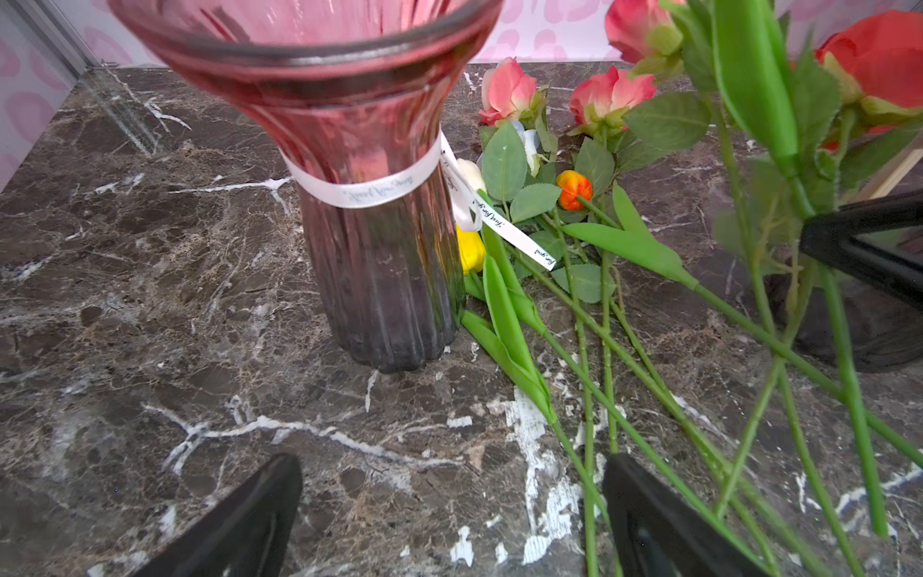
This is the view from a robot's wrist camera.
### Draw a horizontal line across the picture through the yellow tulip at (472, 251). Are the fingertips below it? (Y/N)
Y

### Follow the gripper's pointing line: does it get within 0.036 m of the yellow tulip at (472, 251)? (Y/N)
Y

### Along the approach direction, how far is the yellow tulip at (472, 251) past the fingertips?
18.6 cm

